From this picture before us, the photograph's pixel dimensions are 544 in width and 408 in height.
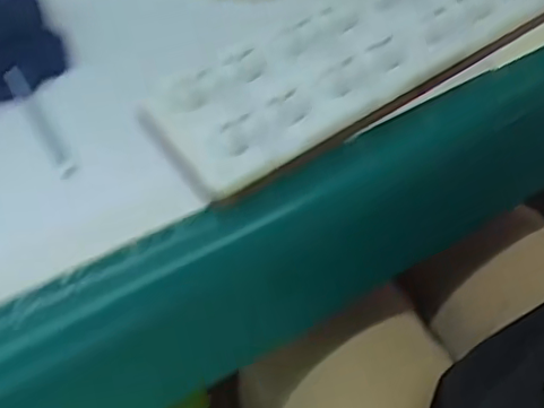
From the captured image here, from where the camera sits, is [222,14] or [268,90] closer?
[268,90]

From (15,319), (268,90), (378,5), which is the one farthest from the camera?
(378,5)

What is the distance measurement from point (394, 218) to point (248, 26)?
157 millimetres

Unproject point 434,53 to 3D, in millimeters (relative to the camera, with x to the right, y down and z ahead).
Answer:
(102, -94, 422)

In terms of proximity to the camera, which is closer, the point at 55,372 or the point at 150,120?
the point at 55,372

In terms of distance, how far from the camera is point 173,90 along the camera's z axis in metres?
0.416

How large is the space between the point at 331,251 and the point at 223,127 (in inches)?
3.98

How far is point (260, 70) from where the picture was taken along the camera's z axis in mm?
421

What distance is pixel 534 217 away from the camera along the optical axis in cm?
55.8

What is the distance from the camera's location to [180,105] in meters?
0.410

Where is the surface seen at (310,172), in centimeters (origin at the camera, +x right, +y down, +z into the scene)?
(2.3, -1.8, 39.7)

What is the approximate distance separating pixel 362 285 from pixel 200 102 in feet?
0.500

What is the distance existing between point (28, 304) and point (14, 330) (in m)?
0.015

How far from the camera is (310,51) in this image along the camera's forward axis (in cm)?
42.6

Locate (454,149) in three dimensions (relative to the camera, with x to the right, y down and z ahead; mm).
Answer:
(115, -34, 428)

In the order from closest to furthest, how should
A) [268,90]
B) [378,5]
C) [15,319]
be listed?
[15,319], [268,90], [378,5]

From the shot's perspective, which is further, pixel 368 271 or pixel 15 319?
pixel 368 271

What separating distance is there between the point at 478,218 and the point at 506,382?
13.5 centimetres

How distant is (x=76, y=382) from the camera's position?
14.56 inches

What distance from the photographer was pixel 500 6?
44.5 centimetres

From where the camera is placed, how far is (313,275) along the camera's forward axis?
41.6 centimetres

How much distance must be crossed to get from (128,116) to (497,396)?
0.268 m

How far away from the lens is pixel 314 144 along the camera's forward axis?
39.5 centimetres
